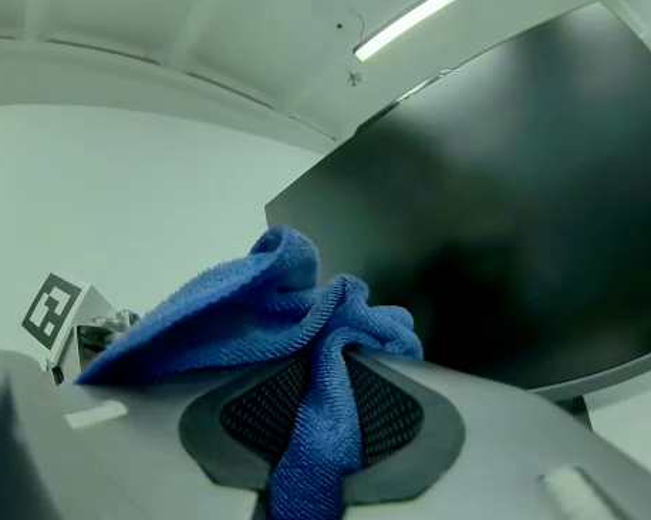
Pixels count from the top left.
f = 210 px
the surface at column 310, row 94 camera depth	91.0 inches
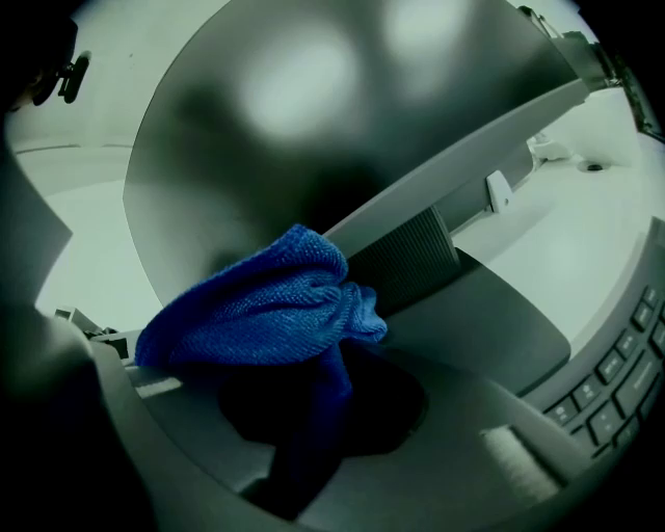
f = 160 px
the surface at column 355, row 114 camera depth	9.4 inches
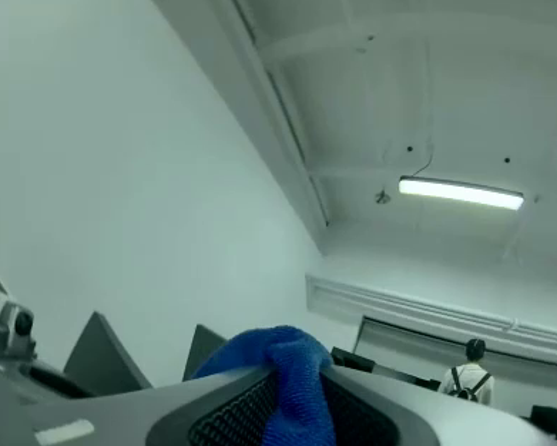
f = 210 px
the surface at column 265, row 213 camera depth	84.3 inches
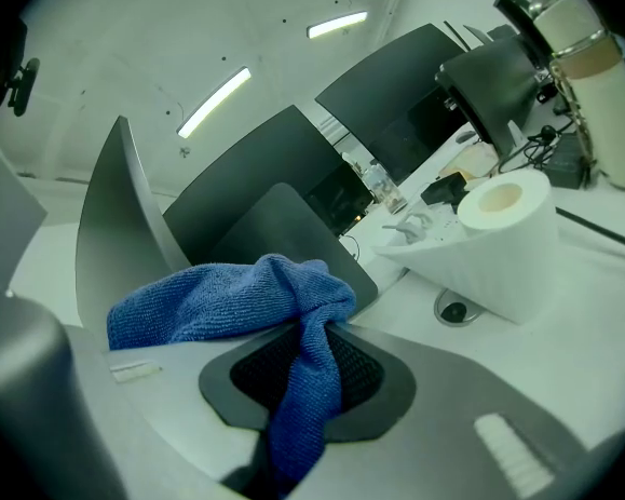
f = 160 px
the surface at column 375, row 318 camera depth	9.7 inches
